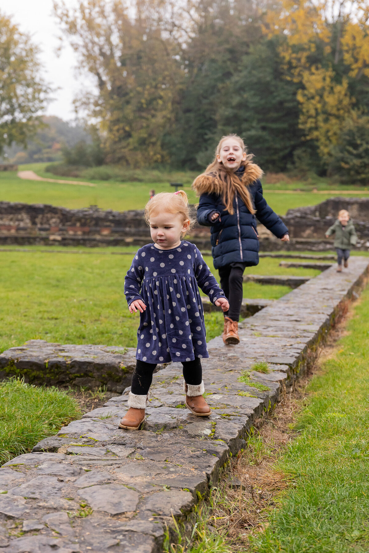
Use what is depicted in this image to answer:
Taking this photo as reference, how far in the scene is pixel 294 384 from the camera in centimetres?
379

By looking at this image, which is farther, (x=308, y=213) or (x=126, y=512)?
(x=308, y=213)

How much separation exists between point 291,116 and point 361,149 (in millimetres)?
9185

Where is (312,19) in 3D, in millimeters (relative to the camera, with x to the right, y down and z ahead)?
(8953, -17916, 32750)

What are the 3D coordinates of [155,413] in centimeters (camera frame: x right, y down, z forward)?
(-17, 81, 277)

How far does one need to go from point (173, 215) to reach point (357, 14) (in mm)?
36912

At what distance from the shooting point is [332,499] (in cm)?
197

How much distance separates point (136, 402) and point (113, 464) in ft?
1.62

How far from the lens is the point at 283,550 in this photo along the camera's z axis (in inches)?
67.0

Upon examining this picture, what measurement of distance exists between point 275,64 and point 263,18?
6746mm

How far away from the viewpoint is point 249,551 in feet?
5.79

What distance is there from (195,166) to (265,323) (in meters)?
35.1

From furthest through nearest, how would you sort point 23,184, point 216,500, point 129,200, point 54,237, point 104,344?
1. point 23,184
2. point 129,200
3. point 54,237
4. point 104,344
5. point 216,500

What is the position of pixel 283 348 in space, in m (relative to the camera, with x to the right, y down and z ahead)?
(0.88, 0.64, 4.17)

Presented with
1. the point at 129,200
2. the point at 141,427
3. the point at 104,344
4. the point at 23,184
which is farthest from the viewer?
the point at 23,184

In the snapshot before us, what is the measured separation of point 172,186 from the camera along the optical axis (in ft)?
100

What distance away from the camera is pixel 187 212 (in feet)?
8.61

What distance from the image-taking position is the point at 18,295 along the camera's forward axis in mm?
7719

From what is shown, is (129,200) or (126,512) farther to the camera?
(129,200)

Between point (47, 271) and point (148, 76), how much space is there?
1359 inches

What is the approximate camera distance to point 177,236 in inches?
101

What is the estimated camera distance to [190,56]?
41969 mm

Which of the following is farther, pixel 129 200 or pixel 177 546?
pixel 129 200
